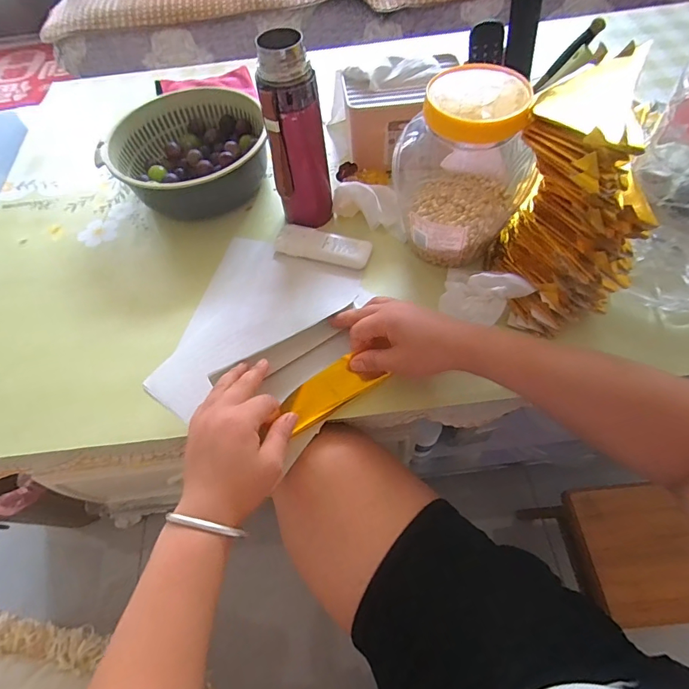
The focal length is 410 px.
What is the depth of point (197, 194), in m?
0.58
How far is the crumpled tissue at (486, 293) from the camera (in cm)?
46.3
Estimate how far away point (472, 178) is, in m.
0.39
